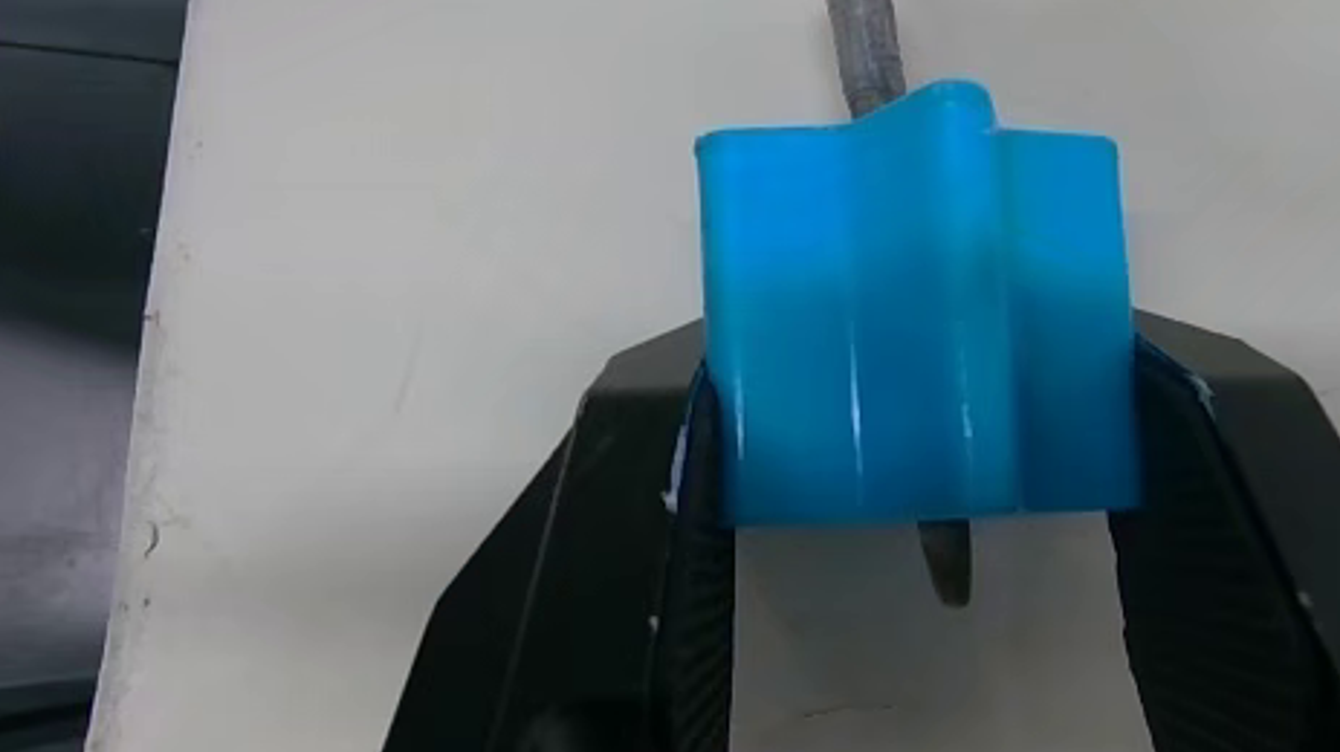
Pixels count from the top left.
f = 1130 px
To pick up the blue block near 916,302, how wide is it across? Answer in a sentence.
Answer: The blue block near 916,302 is approximately 31 mm in width.
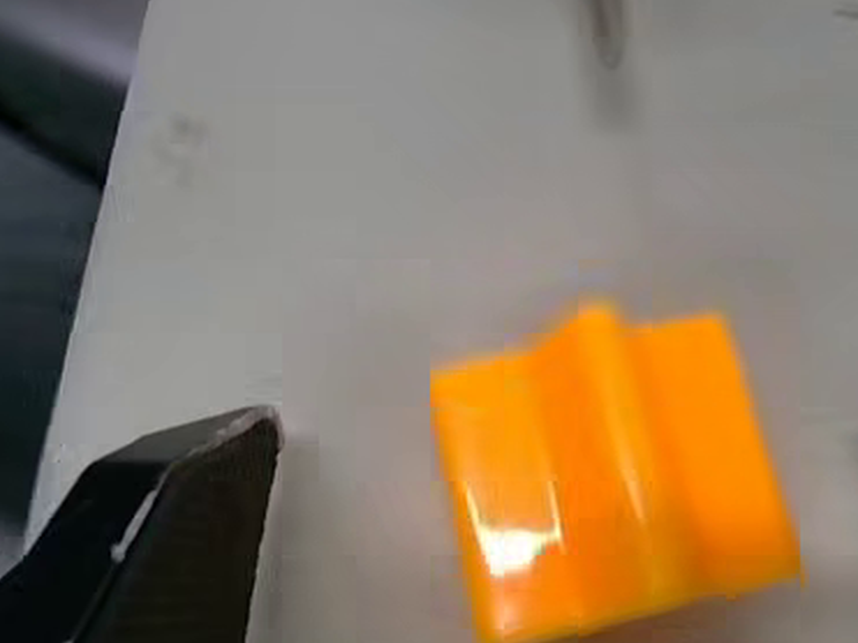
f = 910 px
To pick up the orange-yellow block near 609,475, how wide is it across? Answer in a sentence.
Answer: The orange-yellow block near 609,475 is approximately 31 mm in width.
